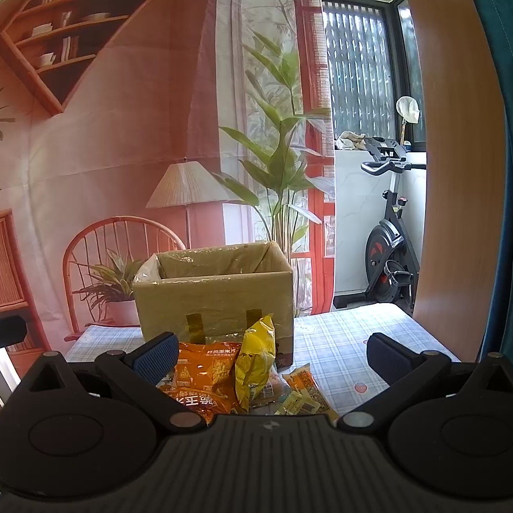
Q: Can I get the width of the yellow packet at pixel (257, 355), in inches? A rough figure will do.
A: Roughly 2 inches
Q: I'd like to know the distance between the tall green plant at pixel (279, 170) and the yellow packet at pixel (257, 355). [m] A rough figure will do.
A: Roughly 0.62 meters
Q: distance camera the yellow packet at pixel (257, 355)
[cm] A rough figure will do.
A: Roughly 44 centimeters
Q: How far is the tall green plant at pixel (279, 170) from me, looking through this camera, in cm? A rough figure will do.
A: Roughly 89 centimeters
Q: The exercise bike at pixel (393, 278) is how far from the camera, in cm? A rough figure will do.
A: Roughly 118 centimeters
